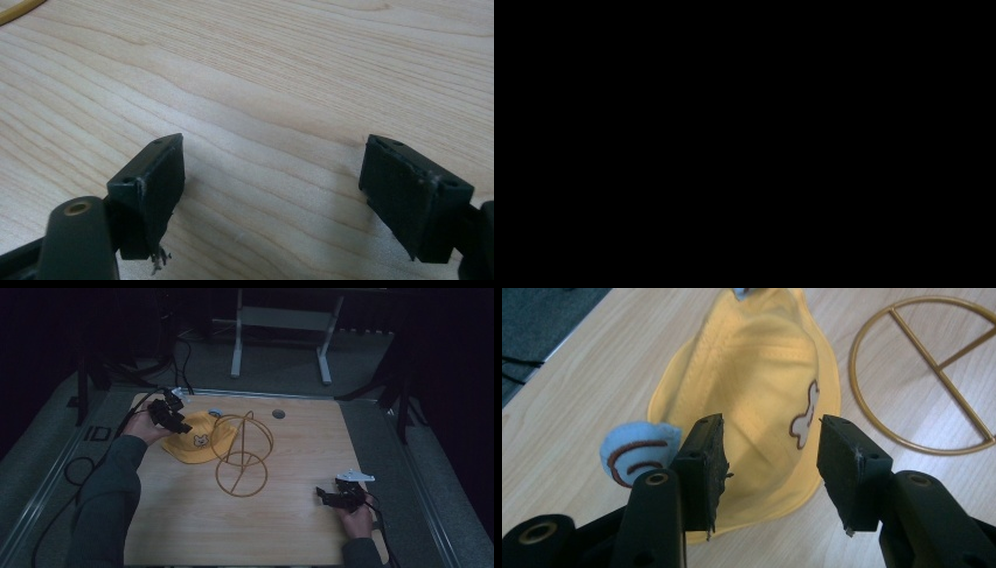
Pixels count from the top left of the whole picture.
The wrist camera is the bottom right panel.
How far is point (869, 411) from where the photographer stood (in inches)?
9.50

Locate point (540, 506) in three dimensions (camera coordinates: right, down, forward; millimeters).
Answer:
(-209, 79, 256)

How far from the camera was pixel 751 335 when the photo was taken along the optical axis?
0.462ft

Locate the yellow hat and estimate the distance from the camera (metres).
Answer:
[758,381], 0.153 metres

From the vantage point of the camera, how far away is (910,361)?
0.251 meters

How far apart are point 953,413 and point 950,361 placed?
1.92 inches

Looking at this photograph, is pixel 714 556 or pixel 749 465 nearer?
pixel 749 465

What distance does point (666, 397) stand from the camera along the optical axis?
0.871ft

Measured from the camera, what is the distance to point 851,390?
25.1 centimetres

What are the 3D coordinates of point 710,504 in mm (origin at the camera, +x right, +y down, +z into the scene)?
(-12, 24, 81)

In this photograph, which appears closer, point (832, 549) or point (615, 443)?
point (615, 443)

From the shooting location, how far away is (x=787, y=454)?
16.4 cm

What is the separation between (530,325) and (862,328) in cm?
134.1

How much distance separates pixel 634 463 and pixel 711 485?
0.208 feet

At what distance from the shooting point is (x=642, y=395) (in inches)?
10.64

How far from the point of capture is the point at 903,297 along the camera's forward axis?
0.265 m

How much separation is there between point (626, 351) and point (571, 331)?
1005 mm
